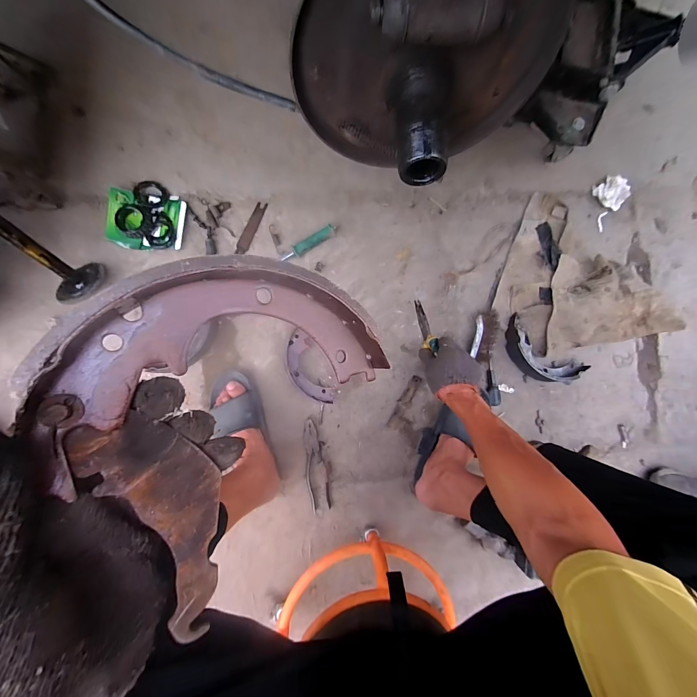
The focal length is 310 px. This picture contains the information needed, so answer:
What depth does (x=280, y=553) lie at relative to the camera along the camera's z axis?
2.183 feet

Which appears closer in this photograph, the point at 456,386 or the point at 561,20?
the point at 561,20

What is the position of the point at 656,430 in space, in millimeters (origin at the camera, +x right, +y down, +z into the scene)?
(754, 201, 755)

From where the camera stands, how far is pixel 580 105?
2.061 feet

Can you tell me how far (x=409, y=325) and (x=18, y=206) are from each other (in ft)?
2.779

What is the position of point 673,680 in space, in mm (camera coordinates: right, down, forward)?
(200, 205, 190)

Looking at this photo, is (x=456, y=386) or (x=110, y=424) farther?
(x=456, y=386)

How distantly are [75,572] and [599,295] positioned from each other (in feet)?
2.856

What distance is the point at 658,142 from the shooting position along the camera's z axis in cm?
76.7

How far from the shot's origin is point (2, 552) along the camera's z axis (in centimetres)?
11.8

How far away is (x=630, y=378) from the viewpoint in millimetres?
752

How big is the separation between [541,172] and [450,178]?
0.223m

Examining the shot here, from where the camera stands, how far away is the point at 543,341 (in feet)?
2.296

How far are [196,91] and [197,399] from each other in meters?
0.649

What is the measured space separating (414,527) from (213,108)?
1.001 meters

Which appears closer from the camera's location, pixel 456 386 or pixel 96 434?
pixel 96 434

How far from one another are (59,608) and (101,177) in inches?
31.29

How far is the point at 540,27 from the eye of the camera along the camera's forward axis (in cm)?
25.5

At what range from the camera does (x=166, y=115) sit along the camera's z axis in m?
0.654

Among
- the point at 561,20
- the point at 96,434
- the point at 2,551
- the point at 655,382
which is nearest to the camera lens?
the point at 2,551

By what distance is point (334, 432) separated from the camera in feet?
2.259

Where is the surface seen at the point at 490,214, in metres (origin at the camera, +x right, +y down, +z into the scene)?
(0.332, -0.314, 0.723)

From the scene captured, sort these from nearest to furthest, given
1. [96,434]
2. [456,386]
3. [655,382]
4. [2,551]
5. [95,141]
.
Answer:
1. [2,551]
2. [96,434]
3. [456,386]
4. [95,141]
5. [655,382]
